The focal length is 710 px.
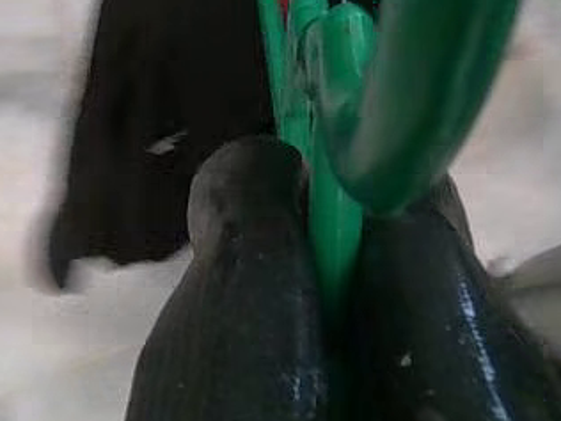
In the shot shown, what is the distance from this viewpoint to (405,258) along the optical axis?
0.07 metres

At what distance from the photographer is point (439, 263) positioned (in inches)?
2.64

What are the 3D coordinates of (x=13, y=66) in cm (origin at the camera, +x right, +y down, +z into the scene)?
(-30.7, -16.4, 79.8)

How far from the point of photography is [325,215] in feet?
0.24

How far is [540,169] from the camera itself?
879 mm

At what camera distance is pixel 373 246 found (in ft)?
0.23

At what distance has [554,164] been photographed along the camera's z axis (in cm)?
88.7

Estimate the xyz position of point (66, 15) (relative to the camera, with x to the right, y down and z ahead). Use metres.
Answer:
(-0.255, -0.231, 0.826)

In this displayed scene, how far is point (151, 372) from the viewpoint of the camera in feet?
0.21

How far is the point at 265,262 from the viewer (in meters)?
0.07

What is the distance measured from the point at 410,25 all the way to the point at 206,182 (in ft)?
0.10

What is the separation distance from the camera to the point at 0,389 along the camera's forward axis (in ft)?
2.27

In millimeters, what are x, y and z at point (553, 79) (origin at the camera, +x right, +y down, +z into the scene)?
(352, -169, 918)
